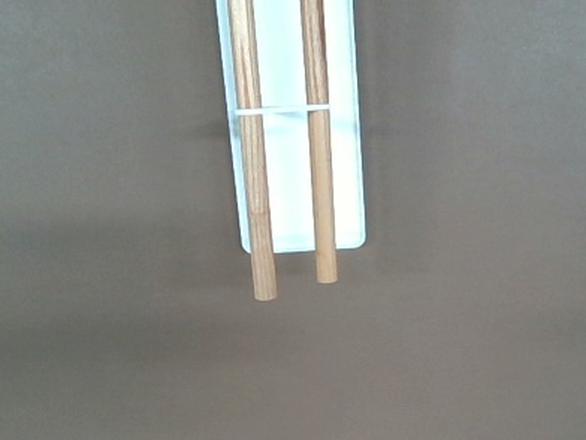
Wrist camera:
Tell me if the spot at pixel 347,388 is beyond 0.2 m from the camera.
Yes.
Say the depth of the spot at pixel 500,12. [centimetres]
46.1 cm.
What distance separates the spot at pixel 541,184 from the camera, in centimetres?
48.2 cm.
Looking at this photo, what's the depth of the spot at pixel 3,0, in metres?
0.484 m.
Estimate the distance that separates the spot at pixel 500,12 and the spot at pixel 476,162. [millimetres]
119 mm.
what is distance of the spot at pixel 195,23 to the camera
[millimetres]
478 mm.
